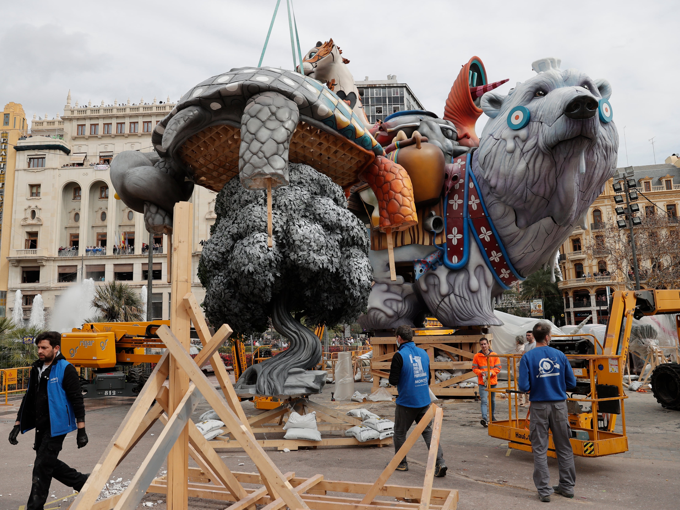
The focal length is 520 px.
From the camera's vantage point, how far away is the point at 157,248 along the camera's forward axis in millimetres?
41700

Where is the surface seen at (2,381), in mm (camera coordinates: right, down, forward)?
(-9416, 3519, 14294)

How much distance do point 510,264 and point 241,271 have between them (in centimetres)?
691

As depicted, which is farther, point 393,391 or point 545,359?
point 393,391

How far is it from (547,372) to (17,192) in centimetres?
4652

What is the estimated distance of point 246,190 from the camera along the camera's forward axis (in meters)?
7.01

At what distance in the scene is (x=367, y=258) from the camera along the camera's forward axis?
7540mm

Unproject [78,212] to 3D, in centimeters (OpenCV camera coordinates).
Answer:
(-2138, -349, 4200)

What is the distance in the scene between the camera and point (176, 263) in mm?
3308

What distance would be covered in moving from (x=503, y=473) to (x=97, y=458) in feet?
15.3

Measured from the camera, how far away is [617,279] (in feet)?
118

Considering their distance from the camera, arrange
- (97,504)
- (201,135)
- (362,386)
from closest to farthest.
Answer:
(97,504) < (201,135) < (362,386)

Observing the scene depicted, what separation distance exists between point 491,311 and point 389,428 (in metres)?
5.70

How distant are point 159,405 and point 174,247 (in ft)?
3.37

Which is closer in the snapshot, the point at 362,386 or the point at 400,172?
the point at 400,172

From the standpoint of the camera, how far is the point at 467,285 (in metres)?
11.3

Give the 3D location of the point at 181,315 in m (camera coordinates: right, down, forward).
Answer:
(-1.02, 0.39, 3.30)

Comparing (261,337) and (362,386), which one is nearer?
(261,337)

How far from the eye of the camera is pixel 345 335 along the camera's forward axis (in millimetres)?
46479

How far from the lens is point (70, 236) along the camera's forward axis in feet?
138

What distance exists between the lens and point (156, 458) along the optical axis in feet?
9.21

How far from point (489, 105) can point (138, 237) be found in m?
35.6

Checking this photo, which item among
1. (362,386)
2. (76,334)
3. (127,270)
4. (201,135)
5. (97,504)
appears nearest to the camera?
(97,504)
